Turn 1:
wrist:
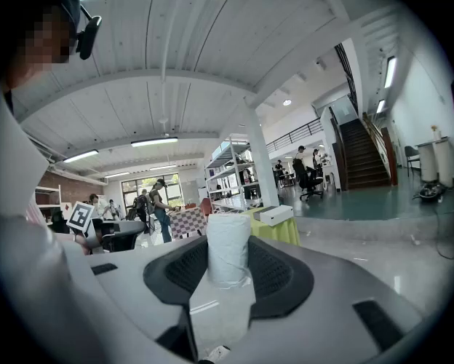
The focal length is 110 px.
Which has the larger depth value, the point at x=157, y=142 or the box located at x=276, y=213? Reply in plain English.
Comparing the point at x=157, y=142 with the box located at x=276, y=213, the object at greater depth is the point at x=157, y=142.
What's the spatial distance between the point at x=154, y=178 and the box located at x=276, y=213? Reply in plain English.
A string stretched from the point at x=154, y=178 to the box located at x=276, y=213 would measure 589 centimeters.
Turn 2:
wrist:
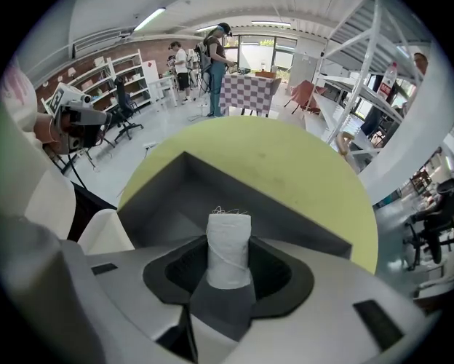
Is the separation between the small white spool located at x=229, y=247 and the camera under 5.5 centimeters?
no
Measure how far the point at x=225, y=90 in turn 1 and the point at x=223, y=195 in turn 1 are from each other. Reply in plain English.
The Euclidean distance from the point at x=225, y=90 in turn 1 to the point at x=223, y=195 in turn 1 measures 603 centimeters.
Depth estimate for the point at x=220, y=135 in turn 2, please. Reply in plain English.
From where the picture was taken, the point at x=220, y=135 in turn 2 is about 28 centimeters away.
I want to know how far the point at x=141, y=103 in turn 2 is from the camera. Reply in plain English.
Seen from the camera, the point at x=141, y=103 in turn 2 lies at a depth of 261 centimeters.
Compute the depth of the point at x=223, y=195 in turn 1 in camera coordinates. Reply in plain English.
Relative to the camera, the point at x=223, y=195 in turn 1 sits at a depth of 716 centimeters.
